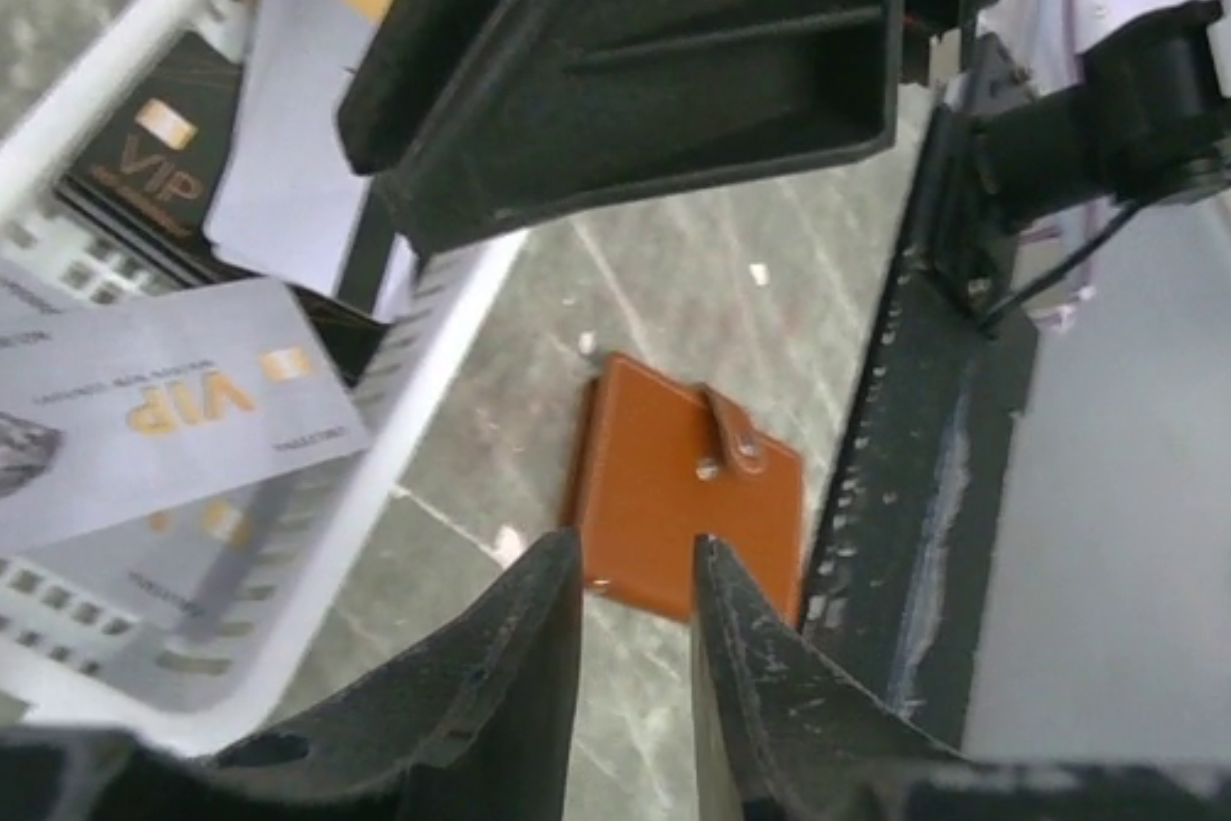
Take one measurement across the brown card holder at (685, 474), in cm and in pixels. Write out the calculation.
Physical size ≈ 8.3 cm
Edges: (670, 616), (712, 391)
Size in pixels = sqrt((712 - 670)^2 + (616 - 391)^2) = 229 px
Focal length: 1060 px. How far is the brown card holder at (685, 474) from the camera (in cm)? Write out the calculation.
Depth = focal length * physical size / size in pixels = 1060 * 8.3 / 229 = 38.4 cm
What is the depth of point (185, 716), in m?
0.218
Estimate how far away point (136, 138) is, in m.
0.257
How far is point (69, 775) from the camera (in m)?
0.034
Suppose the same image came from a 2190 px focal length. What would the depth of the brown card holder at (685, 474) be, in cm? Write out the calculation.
Depth = focal length * physical size / size in pixels = 2190 * 8.3 / 229 = 79.4 cm
